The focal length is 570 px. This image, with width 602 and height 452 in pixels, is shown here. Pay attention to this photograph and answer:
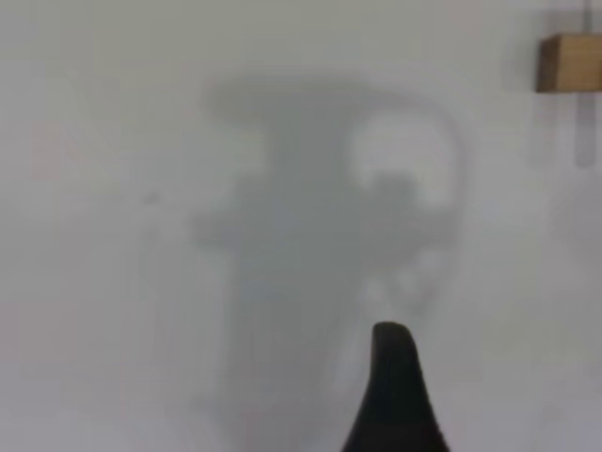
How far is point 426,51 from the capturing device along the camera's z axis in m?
0.35

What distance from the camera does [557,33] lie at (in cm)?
34.9

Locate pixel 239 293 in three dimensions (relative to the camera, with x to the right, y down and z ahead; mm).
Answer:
(-44, 40, 377)

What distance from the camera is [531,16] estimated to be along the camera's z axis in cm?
35.0

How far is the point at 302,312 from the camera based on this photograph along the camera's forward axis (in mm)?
377

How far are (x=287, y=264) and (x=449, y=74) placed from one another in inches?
6.12

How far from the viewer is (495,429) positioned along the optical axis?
1.251 ft

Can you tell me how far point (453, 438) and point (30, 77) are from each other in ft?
1.18

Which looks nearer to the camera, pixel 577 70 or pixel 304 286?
pixel 577 70

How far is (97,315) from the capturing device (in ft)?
1.26

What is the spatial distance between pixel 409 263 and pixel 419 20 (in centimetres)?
15.0

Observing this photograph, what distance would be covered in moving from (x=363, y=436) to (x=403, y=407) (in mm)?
11

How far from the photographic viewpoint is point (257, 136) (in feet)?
1.20

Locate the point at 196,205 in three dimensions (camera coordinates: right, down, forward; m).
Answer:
(-0.072, -0.018, 0.372)

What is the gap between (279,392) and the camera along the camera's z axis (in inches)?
15.14

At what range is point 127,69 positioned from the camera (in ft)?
1.19

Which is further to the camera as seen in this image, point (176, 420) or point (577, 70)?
point (176, 420)

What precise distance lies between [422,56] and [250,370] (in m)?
0.23

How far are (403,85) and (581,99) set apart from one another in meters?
0.11

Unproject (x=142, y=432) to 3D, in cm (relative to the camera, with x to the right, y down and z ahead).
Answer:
(-11.1, 13.5, 39.2)

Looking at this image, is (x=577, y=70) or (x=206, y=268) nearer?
(x=577, y=70)
